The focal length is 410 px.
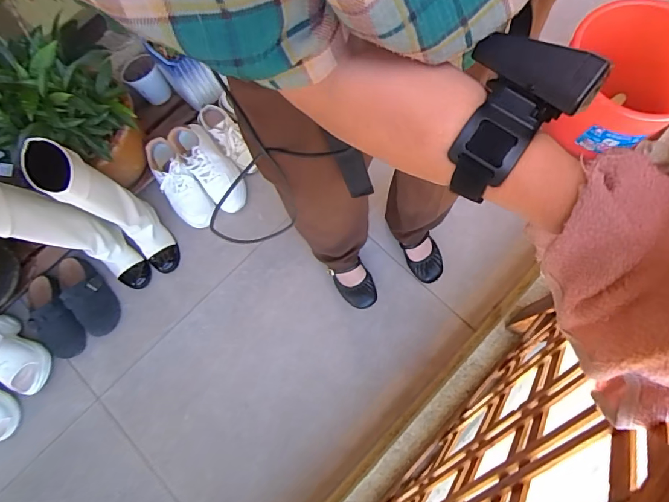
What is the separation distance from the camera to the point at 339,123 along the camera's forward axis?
0.260 metres

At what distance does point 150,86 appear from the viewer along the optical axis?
130.0cm

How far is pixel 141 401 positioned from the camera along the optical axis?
41.50 inches

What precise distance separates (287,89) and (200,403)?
0.981 meters

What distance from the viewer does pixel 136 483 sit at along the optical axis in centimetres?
101.3

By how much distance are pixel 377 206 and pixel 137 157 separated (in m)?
0.697

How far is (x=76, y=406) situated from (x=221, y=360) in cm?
37.4

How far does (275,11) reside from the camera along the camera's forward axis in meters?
0.195

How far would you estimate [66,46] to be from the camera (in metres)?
0.993

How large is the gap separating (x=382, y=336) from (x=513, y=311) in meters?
0.341

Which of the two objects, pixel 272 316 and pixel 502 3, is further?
pixel 272 316

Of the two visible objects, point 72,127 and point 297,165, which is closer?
point 297,165

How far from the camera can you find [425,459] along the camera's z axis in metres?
0.619

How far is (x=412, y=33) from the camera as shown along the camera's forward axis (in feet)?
0.682

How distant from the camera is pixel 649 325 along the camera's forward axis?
20.0 cm

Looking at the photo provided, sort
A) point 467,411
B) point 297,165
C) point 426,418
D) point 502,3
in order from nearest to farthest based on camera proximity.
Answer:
point 502,3 → point 297,165 → point 467,411 → point 426,418

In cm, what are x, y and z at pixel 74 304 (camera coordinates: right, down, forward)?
(-67.2, 13.9, 110.6)

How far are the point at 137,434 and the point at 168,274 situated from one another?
0.405 meters

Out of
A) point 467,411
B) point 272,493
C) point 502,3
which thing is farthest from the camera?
point 272,493

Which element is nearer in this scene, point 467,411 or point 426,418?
point 467,411

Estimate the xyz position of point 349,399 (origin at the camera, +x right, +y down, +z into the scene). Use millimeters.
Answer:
(40, 374, 1028)

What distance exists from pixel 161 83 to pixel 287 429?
108.9 cm

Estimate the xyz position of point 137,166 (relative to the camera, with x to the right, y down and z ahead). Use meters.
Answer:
(-0.555, -0.239, 1.208)
